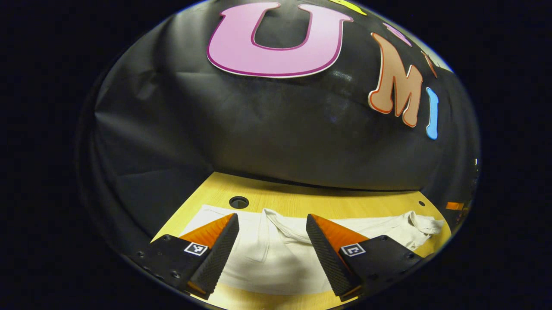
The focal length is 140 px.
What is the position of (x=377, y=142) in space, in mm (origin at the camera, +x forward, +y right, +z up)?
(304, 278, 48)

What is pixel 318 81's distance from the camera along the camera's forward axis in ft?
0.74

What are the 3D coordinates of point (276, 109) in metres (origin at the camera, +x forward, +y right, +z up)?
(0.266, 0.000, 0.114)

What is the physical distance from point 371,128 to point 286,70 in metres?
0.26

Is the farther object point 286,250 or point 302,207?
point 302,207

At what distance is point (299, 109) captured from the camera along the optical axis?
26.4 cm

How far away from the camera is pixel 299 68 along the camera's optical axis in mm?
208

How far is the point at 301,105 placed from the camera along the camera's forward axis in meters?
0.26

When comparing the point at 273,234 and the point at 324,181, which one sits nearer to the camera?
the point at 273,234

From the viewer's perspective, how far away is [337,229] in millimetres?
100

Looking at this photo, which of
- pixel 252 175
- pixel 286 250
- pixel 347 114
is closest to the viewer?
pixel 286 250

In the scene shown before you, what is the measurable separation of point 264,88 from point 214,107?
122 mm

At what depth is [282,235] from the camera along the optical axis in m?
0.24

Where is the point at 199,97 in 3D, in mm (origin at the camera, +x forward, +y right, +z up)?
(250, -174, 155)

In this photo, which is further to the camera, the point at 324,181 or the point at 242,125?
the point at 324,181

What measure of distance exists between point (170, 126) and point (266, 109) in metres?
0.27

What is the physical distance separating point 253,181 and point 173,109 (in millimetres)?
348

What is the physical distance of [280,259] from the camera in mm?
192

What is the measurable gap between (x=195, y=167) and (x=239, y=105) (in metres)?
0.29

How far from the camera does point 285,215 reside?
0.32 metres

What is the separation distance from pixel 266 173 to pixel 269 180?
51 millimetres

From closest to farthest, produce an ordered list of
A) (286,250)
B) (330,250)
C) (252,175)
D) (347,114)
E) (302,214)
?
(330,250) < (286,250) < (347,114) < (302,214) < (252,175)

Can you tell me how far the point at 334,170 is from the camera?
358 millimetres
